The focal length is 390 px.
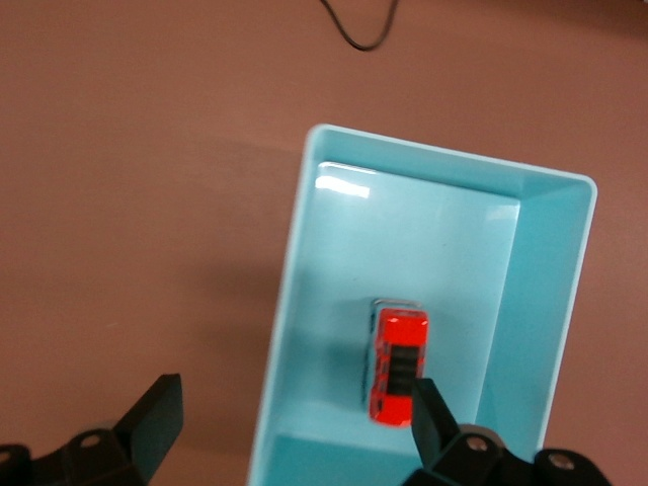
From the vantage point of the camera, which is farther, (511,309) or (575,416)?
(575,416)

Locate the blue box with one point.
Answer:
[294, 305]

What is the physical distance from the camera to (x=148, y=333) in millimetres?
411

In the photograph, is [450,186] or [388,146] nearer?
[388,146]

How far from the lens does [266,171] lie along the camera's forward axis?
411 mm

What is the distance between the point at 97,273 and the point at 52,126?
159mm

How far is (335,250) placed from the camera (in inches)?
16.39

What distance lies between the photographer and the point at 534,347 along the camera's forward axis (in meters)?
0.36

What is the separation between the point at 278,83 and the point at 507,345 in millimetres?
360

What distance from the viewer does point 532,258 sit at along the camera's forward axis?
0.39m

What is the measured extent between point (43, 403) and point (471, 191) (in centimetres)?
50.7

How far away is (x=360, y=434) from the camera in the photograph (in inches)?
16.70

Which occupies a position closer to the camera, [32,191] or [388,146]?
[388,146]

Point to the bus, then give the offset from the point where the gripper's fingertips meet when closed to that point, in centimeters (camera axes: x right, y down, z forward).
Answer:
[397, 368], offset (7.6, 5.4, 19.6)

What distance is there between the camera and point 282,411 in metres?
0.42

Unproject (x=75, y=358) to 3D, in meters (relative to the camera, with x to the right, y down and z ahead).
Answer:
(-0.264, 0.120, 0.409)

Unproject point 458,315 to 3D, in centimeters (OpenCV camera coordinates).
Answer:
(14.3, 7.7, 42.4)

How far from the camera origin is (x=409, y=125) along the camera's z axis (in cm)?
41.6

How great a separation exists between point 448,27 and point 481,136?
121 mm
